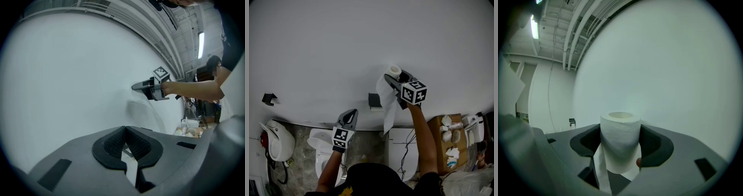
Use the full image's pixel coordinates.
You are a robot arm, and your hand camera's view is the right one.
Which is closer to where the photo was taken from, pixel (568, 72) or pixel (608, 95)? Answer in a sentence.
Pixel (608, 95) is nearer.

Tell me the distance from the viewpoint to pixel (621, 73). Use centimetres. Tell me briefly.
Looks like 17.0 centimetres.

Estimate depth: pixel (644, 115). Use centimetres. Tell me briefly.
About 10.9 centimetres.

For pixel (603, 91) and pixel (625, 93), whose distance to the camera is larger? Answer in a sentence.
Pixel (603, 91) is further.

How far is pixel (603, 96) from where the picture was taken? Use centimetres. Tell me briefly.
22.0 centimetres or so.

